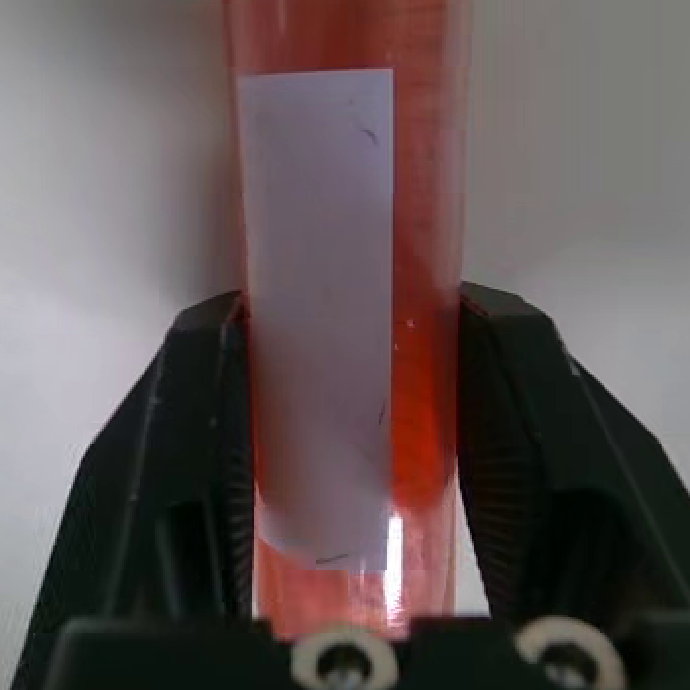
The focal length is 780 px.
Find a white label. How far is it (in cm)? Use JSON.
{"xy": [317, 128], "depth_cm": 7.7}
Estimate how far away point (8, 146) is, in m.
0.097
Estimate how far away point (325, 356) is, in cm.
8.4
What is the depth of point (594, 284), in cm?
10.0
